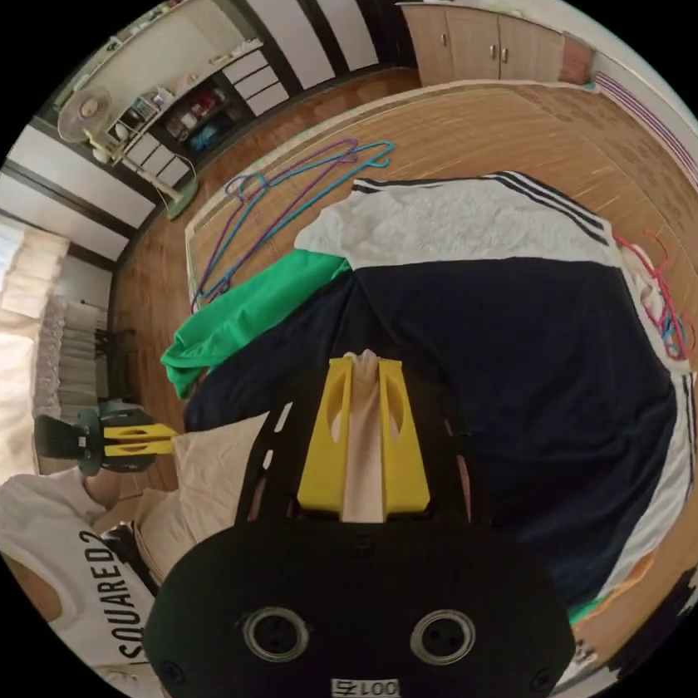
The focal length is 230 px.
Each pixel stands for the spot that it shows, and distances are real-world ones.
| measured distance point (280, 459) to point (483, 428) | 18.2 cm |
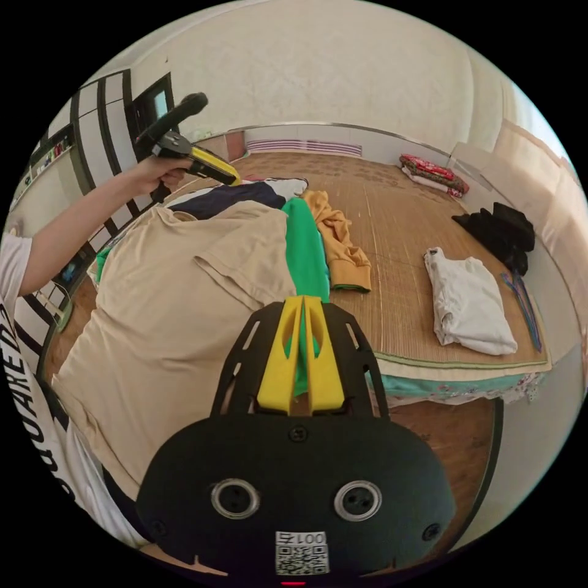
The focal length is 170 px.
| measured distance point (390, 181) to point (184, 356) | 133.9 cm |
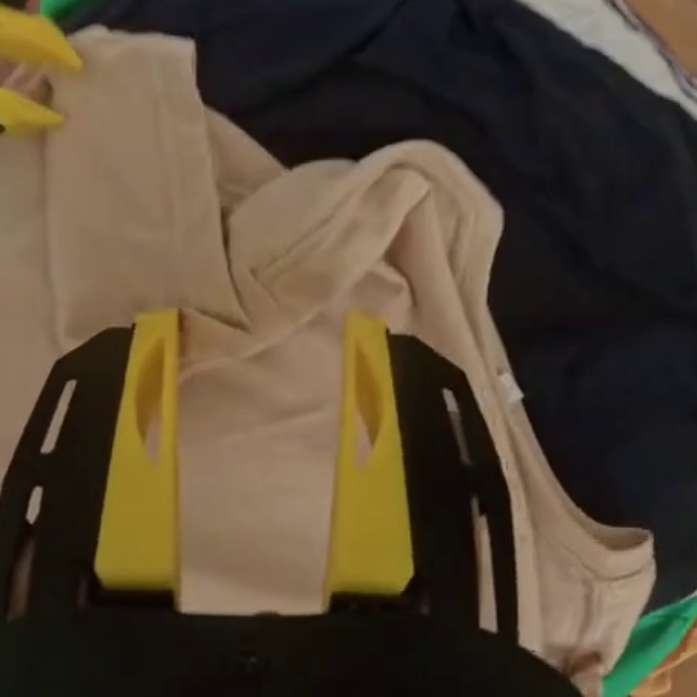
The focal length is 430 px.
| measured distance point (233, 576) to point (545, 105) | 34.8 cm |
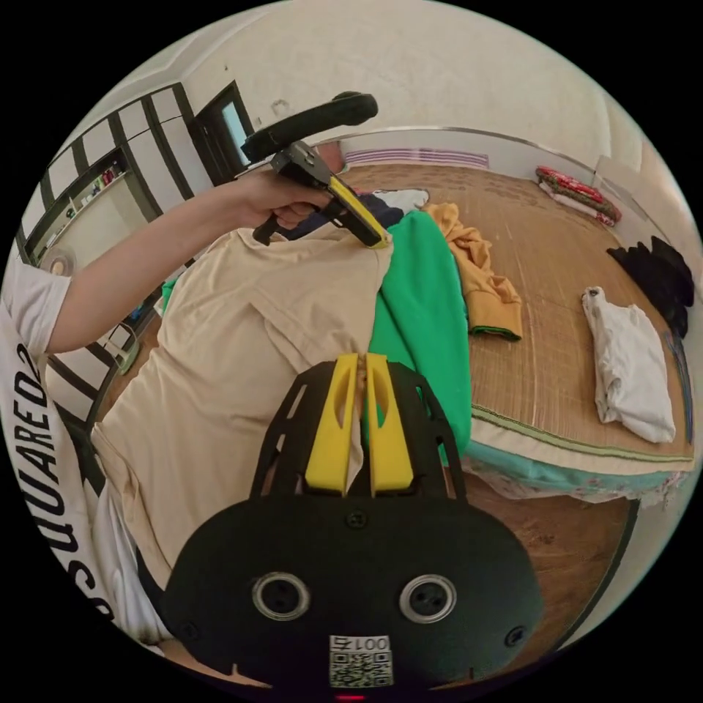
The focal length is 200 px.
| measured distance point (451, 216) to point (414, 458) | 46.3 cm |
